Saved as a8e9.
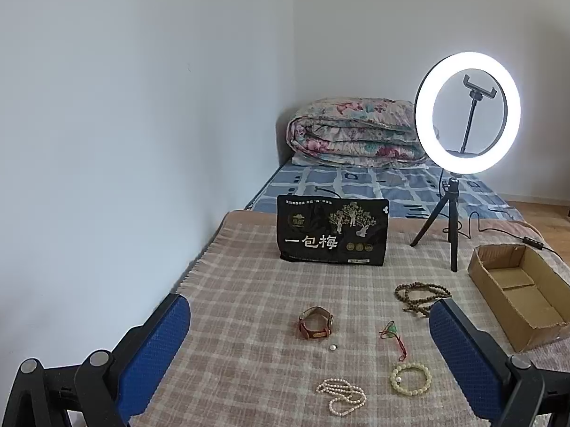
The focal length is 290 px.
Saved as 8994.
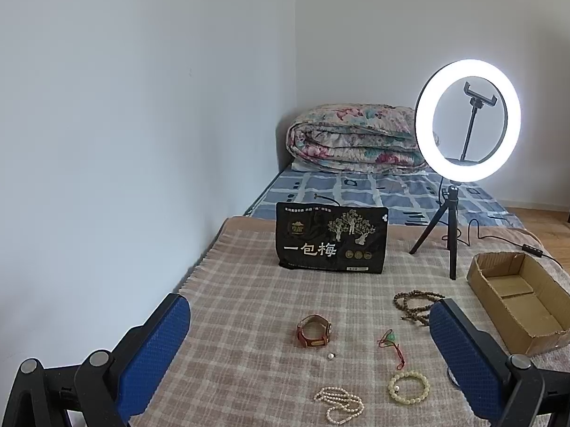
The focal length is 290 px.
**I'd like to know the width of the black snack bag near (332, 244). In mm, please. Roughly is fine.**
~145 mm

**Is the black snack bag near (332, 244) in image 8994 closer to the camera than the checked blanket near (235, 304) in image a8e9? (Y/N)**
N

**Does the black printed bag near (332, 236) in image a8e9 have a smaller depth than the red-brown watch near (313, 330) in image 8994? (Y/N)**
N

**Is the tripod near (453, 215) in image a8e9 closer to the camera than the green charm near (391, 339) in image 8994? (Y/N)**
N

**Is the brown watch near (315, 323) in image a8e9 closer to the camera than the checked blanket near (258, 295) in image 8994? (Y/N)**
Y

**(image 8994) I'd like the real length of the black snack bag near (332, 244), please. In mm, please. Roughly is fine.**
~241 mm

